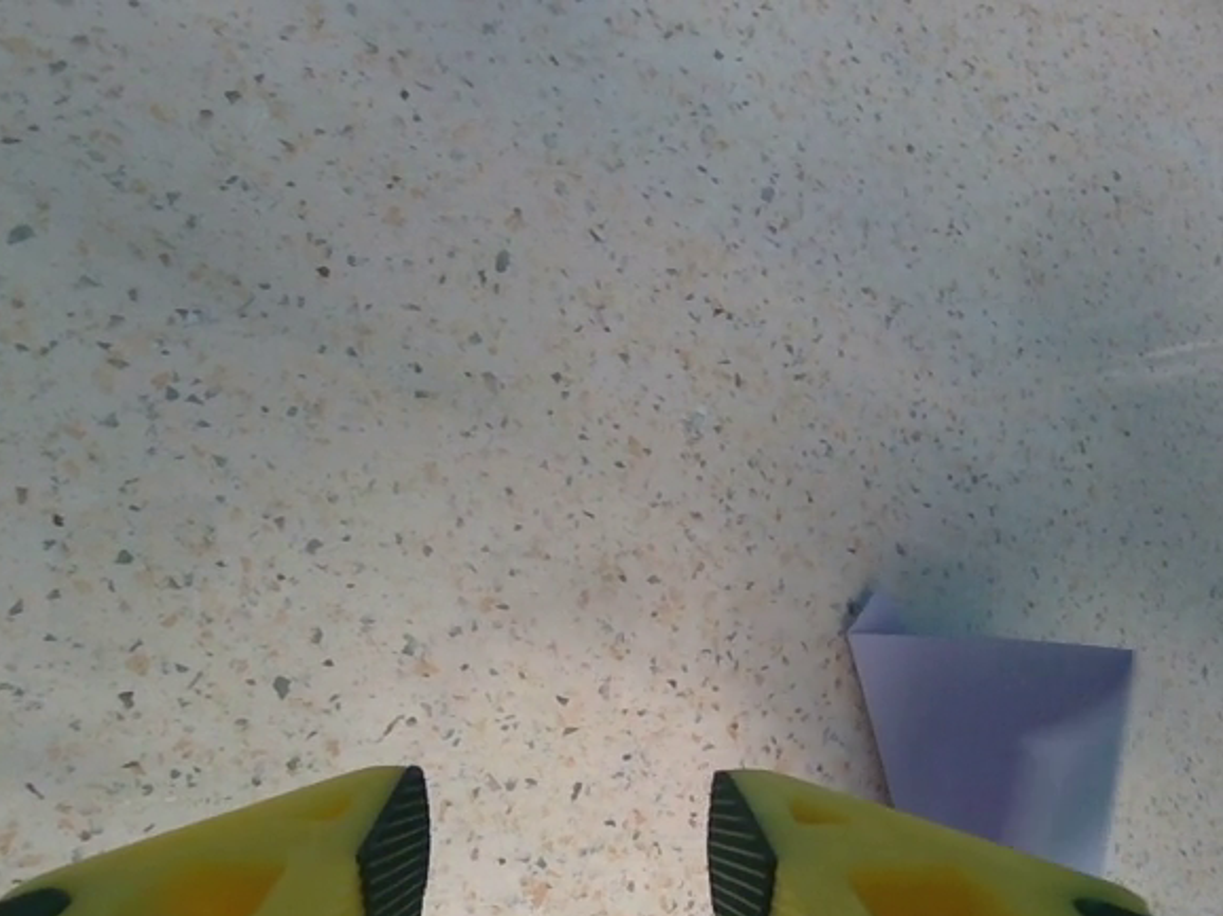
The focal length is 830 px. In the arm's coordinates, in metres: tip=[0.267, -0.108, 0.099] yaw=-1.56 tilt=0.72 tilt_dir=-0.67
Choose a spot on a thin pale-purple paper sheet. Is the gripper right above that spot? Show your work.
Thin pale-purple paper sheet: at (1001, 730)
Spot straight below the gripper: (362, 693)
Offset right in the picture ≈ 0.161 m
Offset up in the picture ≈ -0.017 m
Picture right, in the arm's axes = (cos(yaw), sin(yaw)) = (cos(-1.56), sin(-1.56)) = (0.011, -1.000)
Picture up, in the arm's axes = (-sin(yaw), cos(yaw)) = (1.000, 0.011)
Move = offset right × picture right + offset up × picture up = 0.161 × (0.011, -1.000) + (-0.017) × (1.000, 0.011) = (-0.015, -0.161) m
New position = tip + move = (0.267, -0.108) + (-0.015, -0.161) = (0.252, -0.269) m
Length of the move = √((-0.015)² + (-0.161)²) = 0.162 m
Lined up (within 0.02 m)? 0.162 ≥ 0.02, so no
